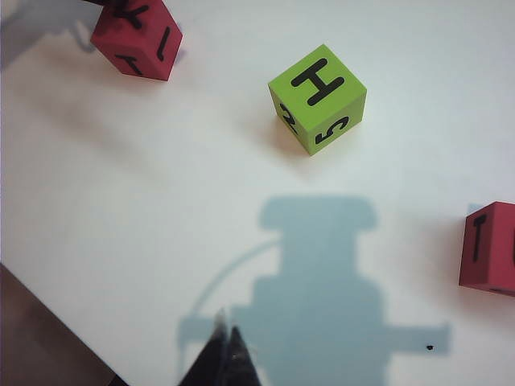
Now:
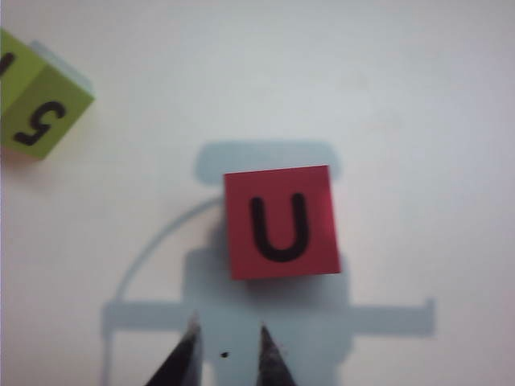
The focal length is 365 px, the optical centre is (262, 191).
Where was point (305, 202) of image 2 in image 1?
out of view
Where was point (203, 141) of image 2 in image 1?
[443, 172]
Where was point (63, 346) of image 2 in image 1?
[298, 299]
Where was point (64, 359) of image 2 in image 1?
[297, 310]
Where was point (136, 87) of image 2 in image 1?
[394, 118]
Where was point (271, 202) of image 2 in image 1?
out of view
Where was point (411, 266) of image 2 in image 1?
out of view
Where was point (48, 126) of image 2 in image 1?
[331, 133]
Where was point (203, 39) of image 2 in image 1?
[459, 92]
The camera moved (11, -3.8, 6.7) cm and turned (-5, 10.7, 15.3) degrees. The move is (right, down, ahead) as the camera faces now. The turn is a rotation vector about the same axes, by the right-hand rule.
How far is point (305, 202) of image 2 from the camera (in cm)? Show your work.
Match in image 1: out of view, so can't triangulate
Depth by eye ≈ 17.2 cm
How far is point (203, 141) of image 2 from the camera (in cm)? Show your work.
Match in image 1: (443, 172)
Lens distortion: small
Corrected for the turn = (443, 172) rotated by (5, -10.7, -15.3) degrees = (352, 107)
Parallax in x = 352 - 203 = 149 px
Pixels from centre = 352 - 262 = 90 px
Depth = (focal length * move right - pixels from centre * move ahead) / parallax = (365 * 11 - 90 * 6.7) / 149 = (4015 - 603) / 149 = 3412 / 149 = 22.9 cm
